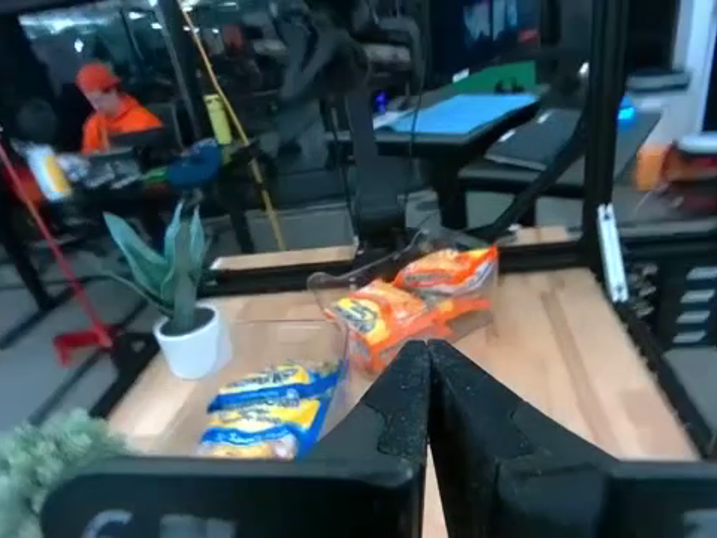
* **proximity winner pixel x=90, y=53 vs pixel x=236, y=130:** pixel x=236, y=130
* **distance from camera to pixel x=699, y=29 (m):** 2.64
* **3D dist pixel x=30, y=208 to pixel x=699, y=29 (m):** 3.62
* **camera range to pixel x=713, y=169 (m):** 2.74
* **line length pixel x=236, y=130 to pixel x=66, y=76 (m):** 1.72
* **Distance (pixel x=713, y=169, pixel x=90, y=53) (m):** 4.14
* **far object pixel x=30, y=208 vs pixel x=66, y=76:** pixel x=66, y=76
* **range to pixel x=308, y=39 (m):** 0.47
